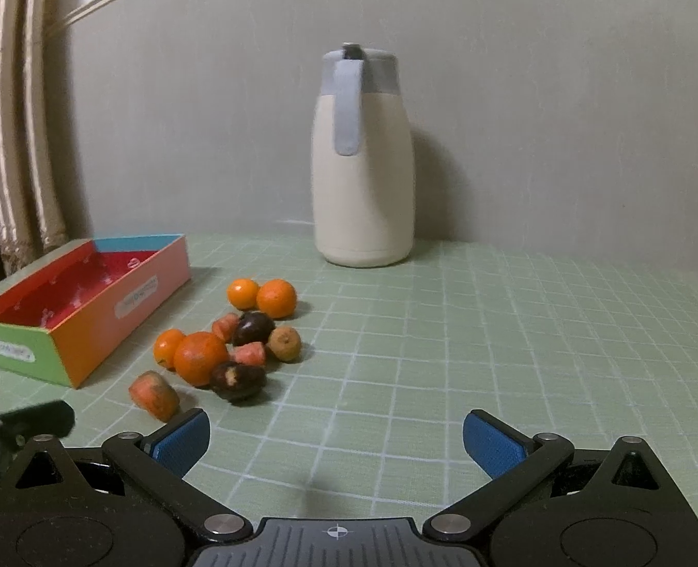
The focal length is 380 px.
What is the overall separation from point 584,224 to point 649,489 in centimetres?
58.0

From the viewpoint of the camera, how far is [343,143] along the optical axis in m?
0.375

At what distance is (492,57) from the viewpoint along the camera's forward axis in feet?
1.547

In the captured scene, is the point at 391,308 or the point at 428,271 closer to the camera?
the point at 391,308

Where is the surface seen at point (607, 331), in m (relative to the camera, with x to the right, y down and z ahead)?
(0.260, 0.042, 0.326)

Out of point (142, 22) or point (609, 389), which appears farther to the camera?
point (142, 22)

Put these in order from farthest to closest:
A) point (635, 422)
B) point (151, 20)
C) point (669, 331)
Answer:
point (151, 20) > point (669, 331) > point (635, 422)

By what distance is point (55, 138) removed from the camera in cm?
66.9

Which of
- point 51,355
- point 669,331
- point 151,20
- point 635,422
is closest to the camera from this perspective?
point 635,422

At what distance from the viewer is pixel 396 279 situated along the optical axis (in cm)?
44.6

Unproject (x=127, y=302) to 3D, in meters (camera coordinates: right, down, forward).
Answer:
(-0.216, 0.014, 0.336)

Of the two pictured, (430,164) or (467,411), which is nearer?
(467,411)

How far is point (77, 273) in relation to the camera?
433 millimetres

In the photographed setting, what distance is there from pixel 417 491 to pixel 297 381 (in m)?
0.128

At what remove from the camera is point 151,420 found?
23.4cm

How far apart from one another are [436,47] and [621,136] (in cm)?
31.2

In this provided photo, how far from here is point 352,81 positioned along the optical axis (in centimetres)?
36.0

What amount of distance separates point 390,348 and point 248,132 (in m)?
0.462

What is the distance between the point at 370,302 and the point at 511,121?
357mm

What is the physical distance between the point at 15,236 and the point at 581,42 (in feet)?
3.678

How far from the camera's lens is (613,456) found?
2.66 inches

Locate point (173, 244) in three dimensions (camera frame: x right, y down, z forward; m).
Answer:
(-0.203, -0.049, 0.419)

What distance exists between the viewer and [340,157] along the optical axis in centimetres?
42.3
